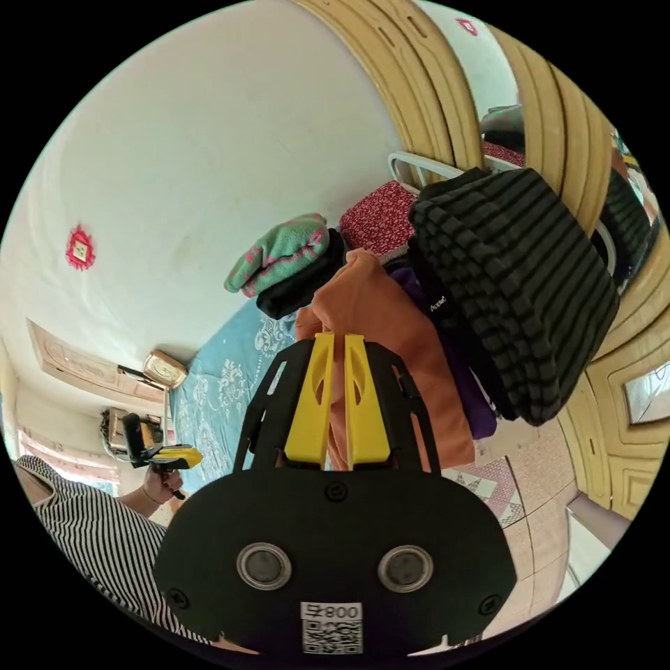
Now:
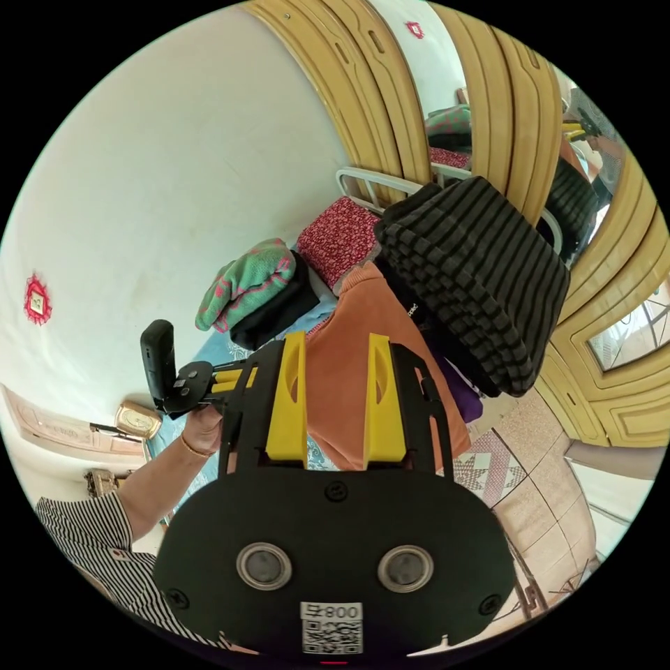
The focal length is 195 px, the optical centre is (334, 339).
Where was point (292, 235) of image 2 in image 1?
[336, 214]
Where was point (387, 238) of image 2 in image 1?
[416, 215]
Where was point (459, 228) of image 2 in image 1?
[501, 217]
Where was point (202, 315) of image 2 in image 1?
[232, 278]
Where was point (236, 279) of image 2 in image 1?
[267, 247]
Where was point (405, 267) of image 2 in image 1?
[432, 249]
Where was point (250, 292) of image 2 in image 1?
[280, 261]
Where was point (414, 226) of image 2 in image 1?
[447, 206]
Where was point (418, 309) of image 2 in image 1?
[446, 303]
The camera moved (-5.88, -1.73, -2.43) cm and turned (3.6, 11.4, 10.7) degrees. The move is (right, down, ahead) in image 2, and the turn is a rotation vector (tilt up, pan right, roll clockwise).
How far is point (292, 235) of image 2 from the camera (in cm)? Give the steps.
Match in image 1: (336, 214)
Lens distortion: too large to triangulate
Estimated depth ≈ 105.9 cm
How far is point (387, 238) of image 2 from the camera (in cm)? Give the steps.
Match in image 1: (416, 215)
Lens distortion: too large to triangulate
Estimated depth ≈ 32.2 cm
